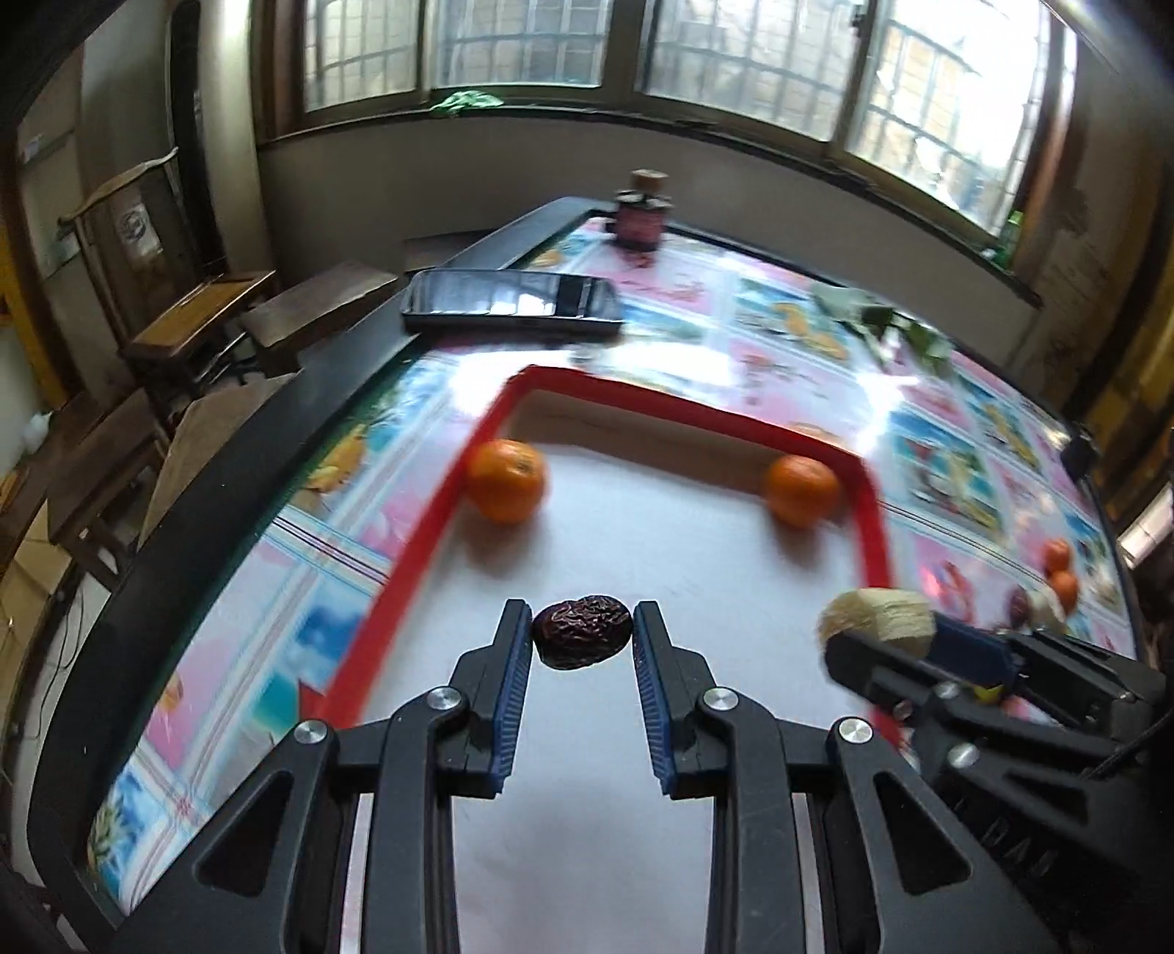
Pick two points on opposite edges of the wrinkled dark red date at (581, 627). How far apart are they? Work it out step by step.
True size ≈ 1.8 cm
Endpoints: (575, 599), (591, 665)
Apparent size = √((591 − 575)² + (665 − 599)²) = 68 px
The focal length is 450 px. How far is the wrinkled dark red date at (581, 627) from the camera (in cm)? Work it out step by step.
Distance = focal length × true size ÷ apparent size = 450 × 1.8 ÷ 68 = 11.9 cm
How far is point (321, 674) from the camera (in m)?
0.153
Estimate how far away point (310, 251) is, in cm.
129.0
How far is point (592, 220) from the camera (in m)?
0.495
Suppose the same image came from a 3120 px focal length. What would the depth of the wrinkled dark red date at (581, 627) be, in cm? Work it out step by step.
Distance = focal length × true size ÷ apparent size = 3120 × 1.8 ÷ 68 = 82.6 cm
